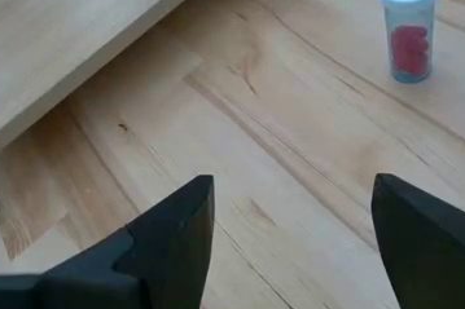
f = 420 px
### With x growing to the right, is centre_x minus the teal bottle at 408,22's x less than zero?
a: no
b: yes
b: yes

### When the teal bottle at 408,22 is dragged toward the photo's centre, which side of it leads, right or left?
a: left
b: right
a: left

